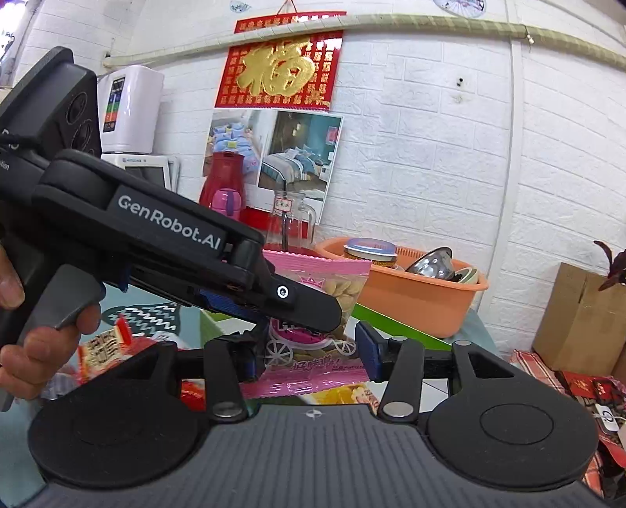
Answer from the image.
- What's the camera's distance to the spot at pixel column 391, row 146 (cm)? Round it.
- 66 centimetres.
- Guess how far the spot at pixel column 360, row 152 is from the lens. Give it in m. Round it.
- 0.69 metres.
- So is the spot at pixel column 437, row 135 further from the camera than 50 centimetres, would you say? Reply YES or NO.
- YES.
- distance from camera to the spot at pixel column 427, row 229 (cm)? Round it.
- 67 centimetres.
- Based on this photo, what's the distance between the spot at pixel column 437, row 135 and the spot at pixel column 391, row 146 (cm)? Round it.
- 12 centimetres.
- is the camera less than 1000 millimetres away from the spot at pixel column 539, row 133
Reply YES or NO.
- YES.
